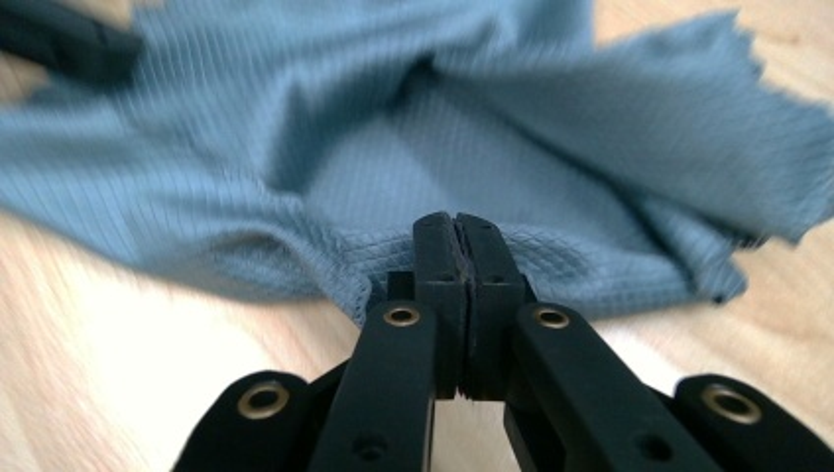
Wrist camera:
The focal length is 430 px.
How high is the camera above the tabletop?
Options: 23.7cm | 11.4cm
11.4cm
